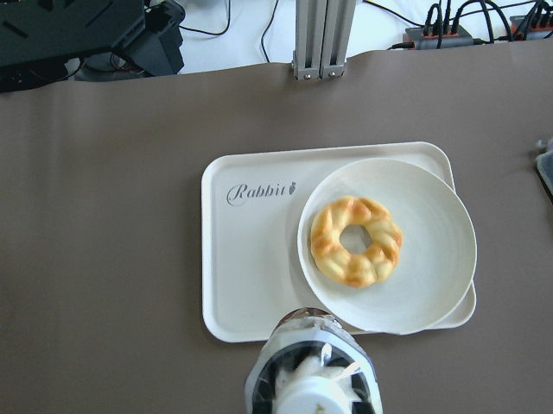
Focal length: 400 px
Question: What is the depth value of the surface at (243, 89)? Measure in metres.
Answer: 0.547 metres

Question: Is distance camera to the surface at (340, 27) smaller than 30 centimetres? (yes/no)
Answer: No

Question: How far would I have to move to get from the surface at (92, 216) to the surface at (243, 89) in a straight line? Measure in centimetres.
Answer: 25.9 centimetres

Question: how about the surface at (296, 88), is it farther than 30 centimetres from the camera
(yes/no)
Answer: Yes

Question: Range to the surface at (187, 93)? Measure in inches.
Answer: 21.6 inches

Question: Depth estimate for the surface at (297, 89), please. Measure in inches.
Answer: 21.4 inches

